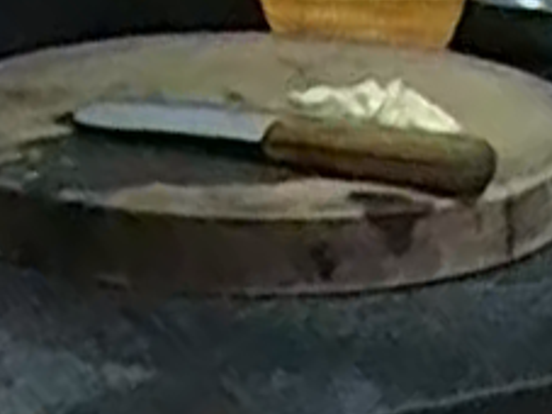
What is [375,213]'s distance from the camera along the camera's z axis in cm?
69.4

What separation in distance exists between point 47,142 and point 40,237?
0.220ft

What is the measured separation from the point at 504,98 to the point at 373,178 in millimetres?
133

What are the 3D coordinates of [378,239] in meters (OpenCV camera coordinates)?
(0.044, 0.014, 0.692)

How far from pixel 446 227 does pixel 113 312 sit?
5.75 inches

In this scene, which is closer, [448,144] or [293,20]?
[448,144]

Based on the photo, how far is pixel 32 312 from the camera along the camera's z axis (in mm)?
680

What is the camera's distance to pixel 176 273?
69.0 centimetres

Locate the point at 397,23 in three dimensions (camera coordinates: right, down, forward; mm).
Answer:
(74, -112, 990)

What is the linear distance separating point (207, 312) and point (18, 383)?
99 mm

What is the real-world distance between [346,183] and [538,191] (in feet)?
0.313

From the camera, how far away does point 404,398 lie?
24.51 inches

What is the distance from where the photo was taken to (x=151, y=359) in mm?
668

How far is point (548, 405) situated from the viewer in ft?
2.038

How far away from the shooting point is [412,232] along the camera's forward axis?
0.692 metres

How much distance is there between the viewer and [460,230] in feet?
2.284

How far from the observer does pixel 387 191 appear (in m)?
0.699

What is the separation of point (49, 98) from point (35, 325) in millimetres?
177

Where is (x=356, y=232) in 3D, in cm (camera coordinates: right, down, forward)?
(3.4, 1.1, 69.2)
